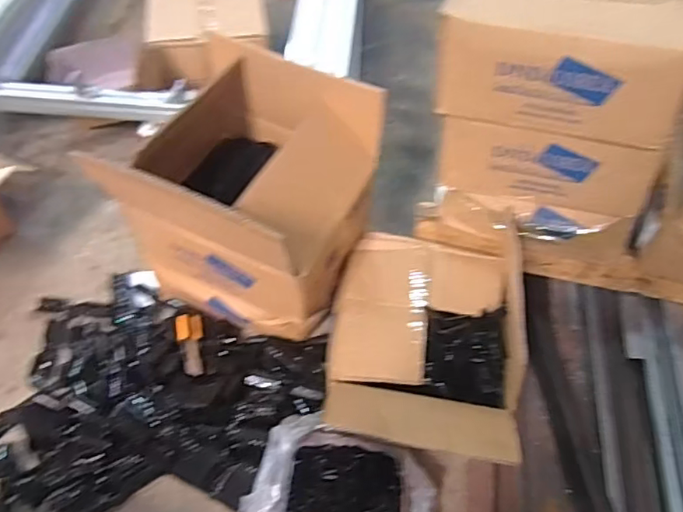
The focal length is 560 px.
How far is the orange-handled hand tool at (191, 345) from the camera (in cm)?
94.9
